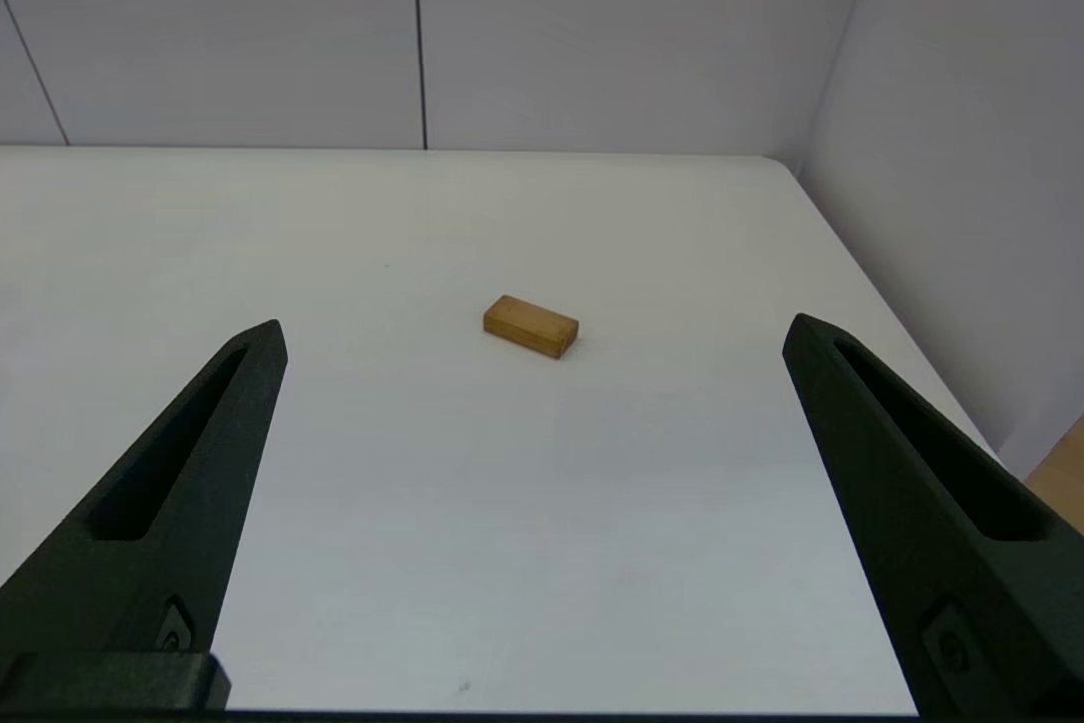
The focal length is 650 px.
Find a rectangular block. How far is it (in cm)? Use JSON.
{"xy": [532, 325], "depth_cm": 43.1}
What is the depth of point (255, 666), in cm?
27.0
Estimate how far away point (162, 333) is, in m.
0.456
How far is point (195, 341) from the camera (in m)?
0.449
